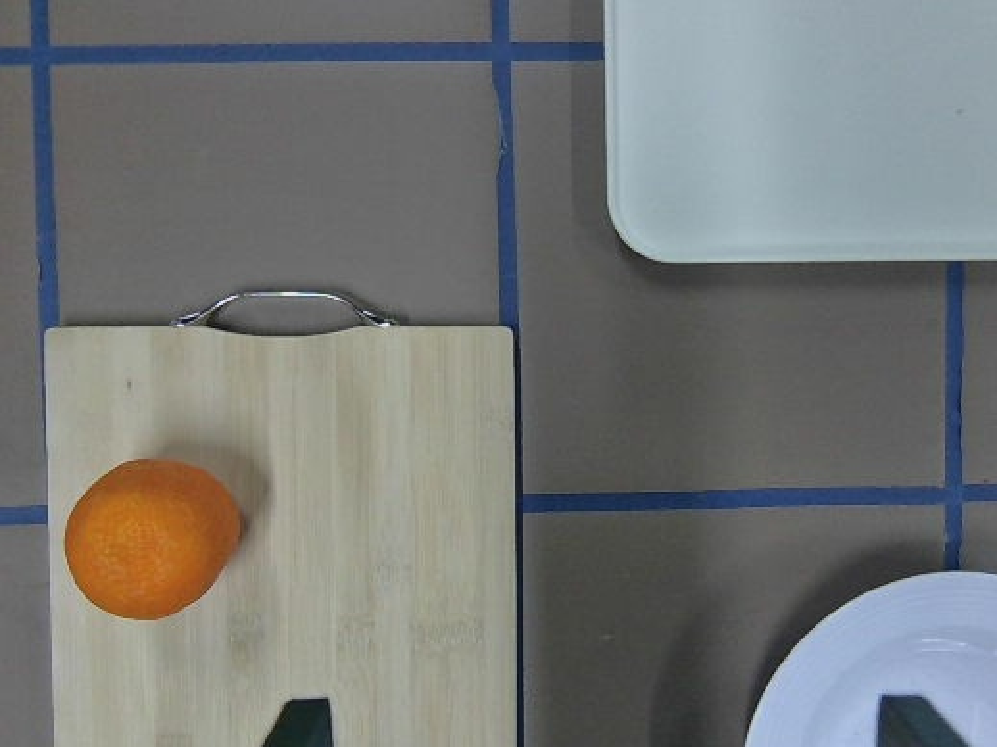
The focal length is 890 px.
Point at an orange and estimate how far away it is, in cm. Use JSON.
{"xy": [152, 530], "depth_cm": 39.9}
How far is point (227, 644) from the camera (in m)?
0.47
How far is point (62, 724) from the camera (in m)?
0.47
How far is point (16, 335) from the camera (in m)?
0.47
